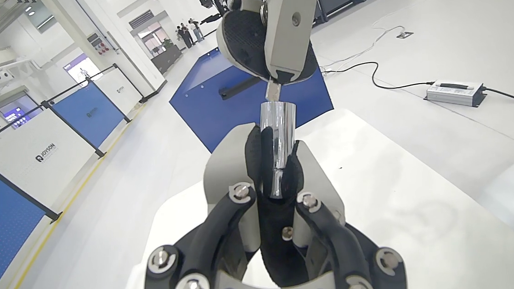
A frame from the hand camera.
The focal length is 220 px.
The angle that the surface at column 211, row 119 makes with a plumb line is 2 degrees.
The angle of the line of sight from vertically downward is 61 degrees.
